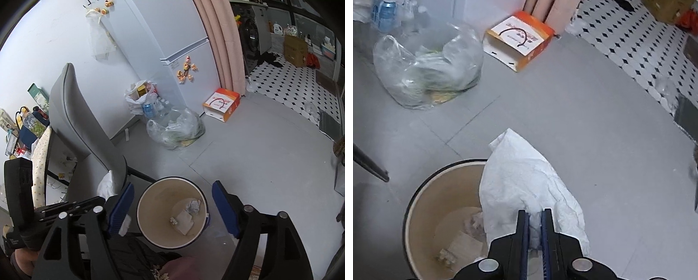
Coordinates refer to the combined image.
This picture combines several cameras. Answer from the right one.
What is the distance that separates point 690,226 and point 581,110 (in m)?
0.768

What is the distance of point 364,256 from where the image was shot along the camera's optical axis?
58.4cm

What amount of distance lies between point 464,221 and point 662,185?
2.941 feet

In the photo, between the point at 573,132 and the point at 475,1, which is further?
the point at 573,132

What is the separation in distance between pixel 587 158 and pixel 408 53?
2.439 ft

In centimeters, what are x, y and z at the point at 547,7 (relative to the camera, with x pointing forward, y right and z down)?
(105.1, 9.7, -62.4)

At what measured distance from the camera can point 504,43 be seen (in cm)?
97.2

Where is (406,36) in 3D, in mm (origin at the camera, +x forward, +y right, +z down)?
(749, -413, -367)

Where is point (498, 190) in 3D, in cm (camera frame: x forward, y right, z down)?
(12.5, -1.4, 2.6)

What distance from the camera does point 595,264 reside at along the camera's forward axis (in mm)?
75

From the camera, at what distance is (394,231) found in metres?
0.652

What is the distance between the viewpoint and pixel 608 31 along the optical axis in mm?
1432

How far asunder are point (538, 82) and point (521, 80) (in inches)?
2.93

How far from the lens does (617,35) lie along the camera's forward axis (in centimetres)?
145.2

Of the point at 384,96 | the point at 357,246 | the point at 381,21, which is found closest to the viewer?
the point at 357,246

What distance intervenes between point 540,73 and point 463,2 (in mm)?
478

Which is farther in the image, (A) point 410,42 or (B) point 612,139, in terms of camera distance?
(B) point 612,139

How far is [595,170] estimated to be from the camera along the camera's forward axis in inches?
37.04

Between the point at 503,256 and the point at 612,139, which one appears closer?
the point at 503,256

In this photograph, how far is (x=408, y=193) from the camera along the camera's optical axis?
71.4 cm

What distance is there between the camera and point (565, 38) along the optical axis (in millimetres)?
1257

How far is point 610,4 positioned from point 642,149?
125.1 cm

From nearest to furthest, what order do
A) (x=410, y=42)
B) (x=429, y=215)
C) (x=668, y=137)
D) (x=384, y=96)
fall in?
(x=429, y=215), (x=410, y=42), (x=384, y=96), (x=668, y=137)
